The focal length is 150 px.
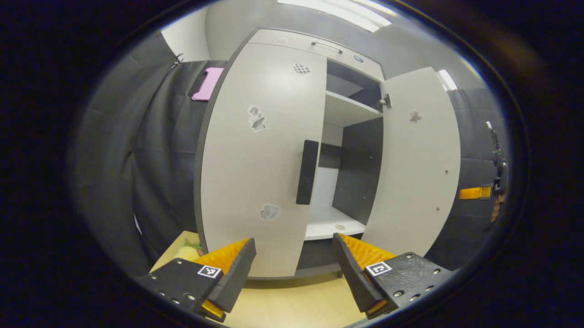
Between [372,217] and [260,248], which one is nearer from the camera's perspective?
[260,248]

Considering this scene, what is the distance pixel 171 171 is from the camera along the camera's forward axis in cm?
68.0

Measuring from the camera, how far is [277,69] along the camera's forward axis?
1.025ft

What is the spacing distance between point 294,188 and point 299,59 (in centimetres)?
42.4

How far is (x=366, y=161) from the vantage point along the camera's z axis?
0.525 meters

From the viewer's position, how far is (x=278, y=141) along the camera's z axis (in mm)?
328

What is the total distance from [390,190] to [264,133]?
42.3 centimetres

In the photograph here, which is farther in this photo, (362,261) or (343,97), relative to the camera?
(343,97)

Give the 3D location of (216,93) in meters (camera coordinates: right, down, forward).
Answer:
(-0.179, -0.201, 0.278)

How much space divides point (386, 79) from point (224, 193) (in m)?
0.731

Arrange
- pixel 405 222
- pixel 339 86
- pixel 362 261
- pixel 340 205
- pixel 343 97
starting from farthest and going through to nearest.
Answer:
1. pixel 340 205
2. pixel 339 86
3. pixel 343 97
4. pixel 405 222
5. pixel 362 261

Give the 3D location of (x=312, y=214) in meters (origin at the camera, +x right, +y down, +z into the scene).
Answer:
(0.096, 0.239, 0.595)

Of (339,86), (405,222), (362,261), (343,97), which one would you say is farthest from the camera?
(339,86)

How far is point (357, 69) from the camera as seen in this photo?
378mm

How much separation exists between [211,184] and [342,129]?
64.6 cm

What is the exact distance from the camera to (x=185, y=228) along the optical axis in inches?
29.00

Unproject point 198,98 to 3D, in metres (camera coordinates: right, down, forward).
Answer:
(-0.639, -0.532, 0.758)

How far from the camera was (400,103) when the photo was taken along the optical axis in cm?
33.4

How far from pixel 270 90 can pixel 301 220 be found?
38.7cm

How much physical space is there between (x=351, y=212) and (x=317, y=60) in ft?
2.227

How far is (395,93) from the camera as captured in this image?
0.343 metres

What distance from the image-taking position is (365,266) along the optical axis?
0.073 m

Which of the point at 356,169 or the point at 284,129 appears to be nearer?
the point at 284,129
